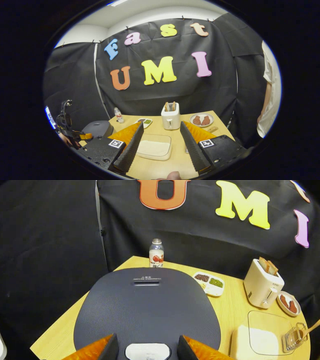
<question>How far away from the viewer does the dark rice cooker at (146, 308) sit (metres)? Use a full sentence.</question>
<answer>Relative to the camera, the dark rice cooker at (146, 308) sits at a depth of 0.188 m.</answer>
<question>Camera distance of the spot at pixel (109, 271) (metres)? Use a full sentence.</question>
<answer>The distance between the lens and the spot at pixel (109, 271) is 1.016 m.</answer>
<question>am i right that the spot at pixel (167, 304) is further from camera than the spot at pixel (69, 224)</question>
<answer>no</answer>
